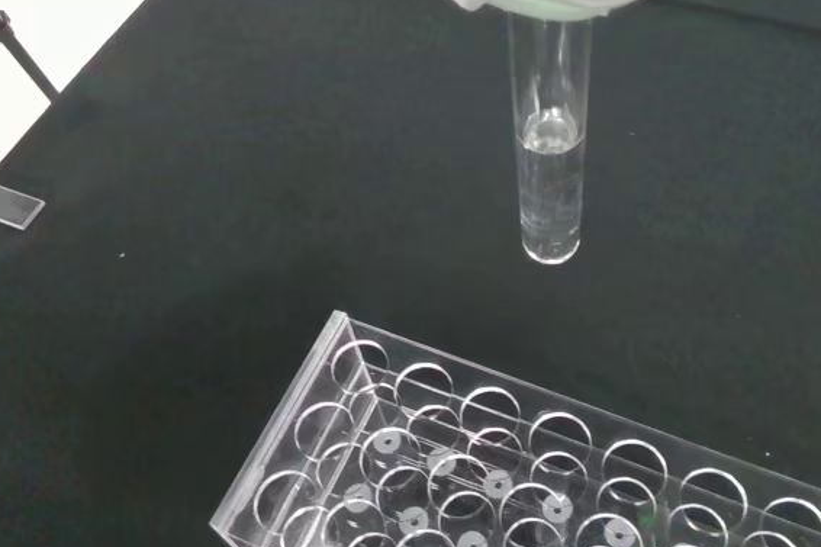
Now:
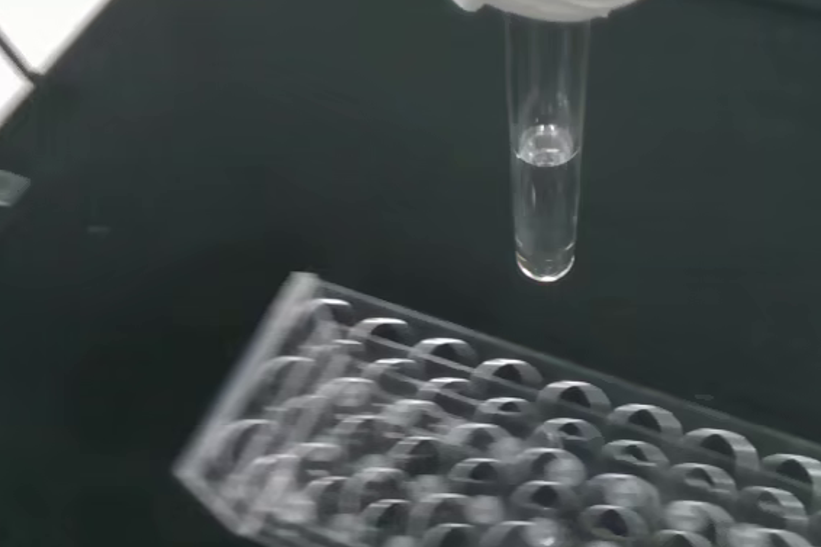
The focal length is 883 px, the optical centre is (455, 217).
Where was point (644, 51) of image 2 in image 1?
[693, 78]
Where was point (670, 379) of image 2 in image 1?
[733, 432]
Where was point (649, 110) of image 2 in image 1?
[700, 141]
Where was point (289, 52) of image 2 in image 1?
[319, 73]
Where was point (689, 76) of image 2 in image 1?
[742, 105]
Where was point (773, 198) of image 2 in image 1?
out of view
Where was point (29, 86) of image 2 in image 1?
[47, 104]
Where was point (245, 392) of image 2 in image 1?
[281, 441]
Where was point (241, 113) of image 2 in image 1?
[269, 136]
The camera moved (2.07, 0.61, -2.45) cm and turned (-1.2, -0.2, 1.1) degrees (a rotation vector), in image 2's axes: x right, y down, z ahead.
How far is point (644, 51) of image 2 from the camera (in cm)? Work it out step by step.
Same point in image 1: (693, 78)
Lens distortion: small
With the camera's turn undone = (693, 78) rotated by (1.2, 0.2, -1.1) degrees = (694, 54)
Disparity in x = 694 - 644 = 50 px
Pixels from centre = 694 - 455 = 239 px
Depth = (focal length × move right - pixels from centre × move ahead) / disparity = (883 × 2.07 - 239 × (-2.45)) / 50 = (1827.81 - (-585.55)) / 50 = 2413.36 / 50 = 48.3 cm
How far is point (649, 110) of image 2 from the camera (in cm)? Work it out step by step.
Same point in image 1: (700, 141)
Lens distortion: small
With the camera's turn undone = (700, 141) rotated by (1.2, 0.2, -1.1) degrees = (702, 118)
Disparity in x = 702 - 649 = 53 px
Pixels from centre = 702 - 455 = 247 px
Depth = (focal length × move right - pixels from centre × move ahead) / disparity = (883 × 2.07 - 247 × (-2.45)) / 53 = (1827.81 - (-605.15)) / 53 = 2432.96 / 53 = 45.9 cm
